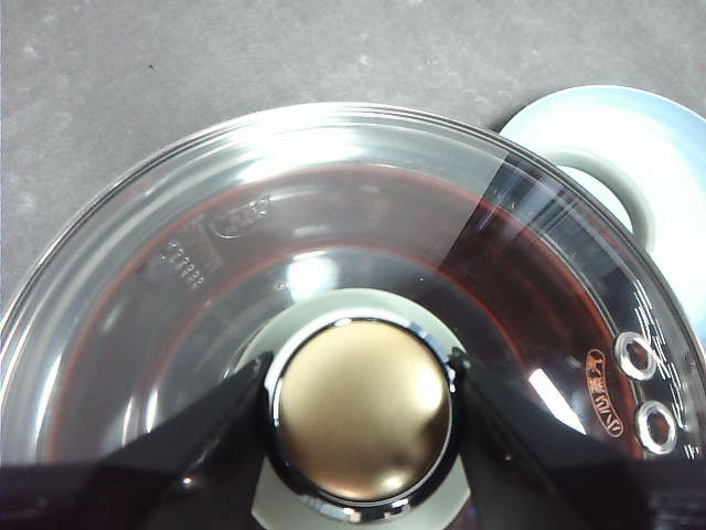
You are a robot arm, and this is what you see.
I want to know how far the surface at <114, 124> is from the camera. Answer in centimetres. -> 35.9 cm
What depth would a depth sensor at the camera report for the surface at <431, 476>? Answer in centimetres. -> 10.2 cm
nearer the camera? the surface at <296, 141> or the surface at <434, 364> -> the surface at <434, 364>
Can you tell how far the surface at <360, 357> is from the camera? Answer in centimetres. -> 10.6 cm
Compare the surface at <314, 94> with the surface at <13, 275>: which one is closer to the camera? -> the surface at <13, 275>
